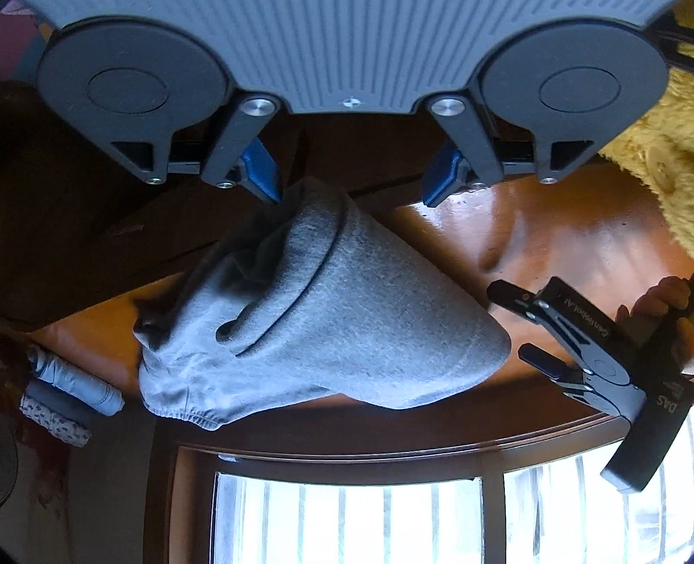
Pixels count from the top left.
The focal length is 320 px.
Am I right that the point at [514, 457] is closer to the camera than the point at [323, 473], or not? yes
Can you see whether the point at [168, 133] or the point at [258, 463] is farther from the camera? point at [258, 463]
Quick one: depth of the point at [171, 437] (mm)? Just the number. 622
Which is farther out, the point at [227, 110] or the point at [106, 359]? point at [106, 359]
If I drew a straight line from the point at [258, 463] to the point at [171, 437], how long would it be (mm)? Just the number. 222
